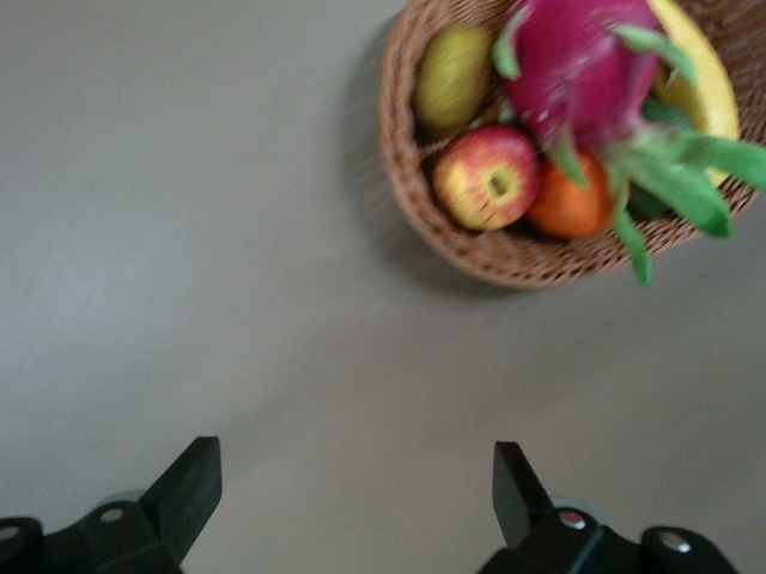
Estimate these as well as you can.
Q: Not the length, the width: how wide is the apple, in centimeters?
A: about 7.2 cm
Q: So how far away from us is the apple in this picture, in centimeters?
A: about 31.1 cm
